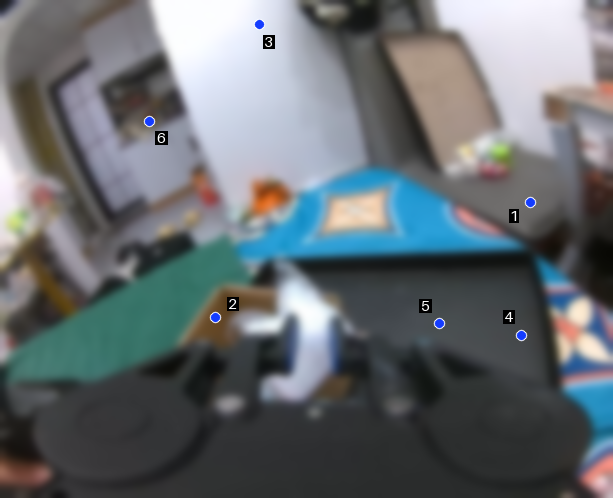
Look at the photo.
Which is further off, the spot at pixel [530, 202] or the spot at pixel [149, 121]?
spot at pixel [149, 121]
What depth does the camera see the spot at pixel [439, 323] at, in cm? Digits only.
29.8
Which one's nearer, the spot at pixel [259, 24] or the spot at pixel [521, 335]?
spot at pixel [521, 335]
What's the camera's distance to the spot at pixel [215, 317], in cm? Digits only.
30.7
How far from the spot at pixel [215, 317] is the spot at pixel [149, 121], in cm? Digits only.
271.0
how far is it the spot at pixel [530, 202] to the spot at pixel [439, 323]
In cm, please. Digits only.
37.6
